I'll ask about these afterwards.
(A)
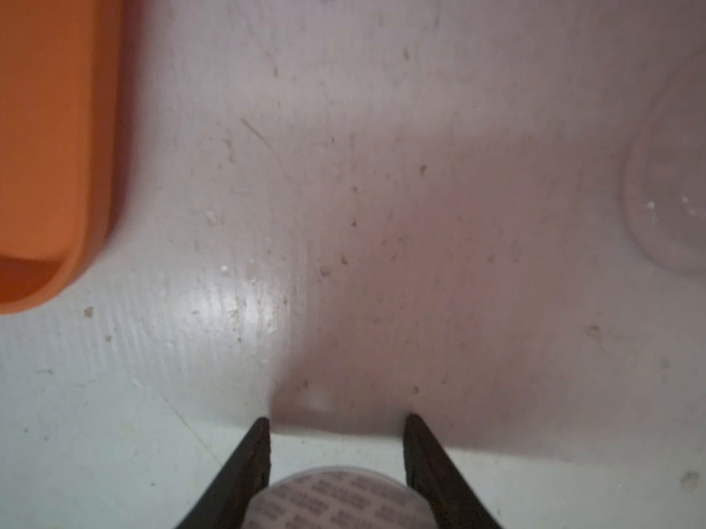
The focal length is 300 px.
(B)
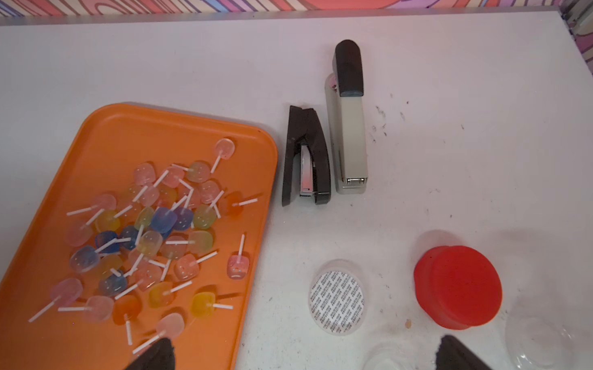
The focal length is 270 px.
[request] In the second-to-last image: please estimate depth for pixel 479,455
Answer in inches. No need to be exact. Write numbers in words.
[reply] four inches
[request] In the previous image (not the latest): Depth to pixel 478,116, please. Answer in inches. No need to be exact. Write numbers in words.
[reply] three inches
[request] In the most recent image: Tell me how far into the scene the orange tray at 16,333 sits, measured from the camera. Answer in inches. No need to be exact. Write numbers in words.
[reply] ten inches
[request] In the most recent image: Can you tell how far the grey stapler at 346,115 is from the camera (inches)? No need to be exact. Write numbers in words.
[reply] eleven inches
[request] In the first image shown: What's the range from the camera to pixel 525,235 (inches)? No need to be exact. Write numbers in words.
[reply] three inches
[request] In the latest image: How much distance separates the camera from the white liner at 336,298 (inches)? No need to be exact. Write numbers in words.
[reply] ten inches
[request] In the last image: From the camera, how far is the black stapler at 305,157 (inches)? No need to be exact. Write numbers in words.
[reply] eleven inches
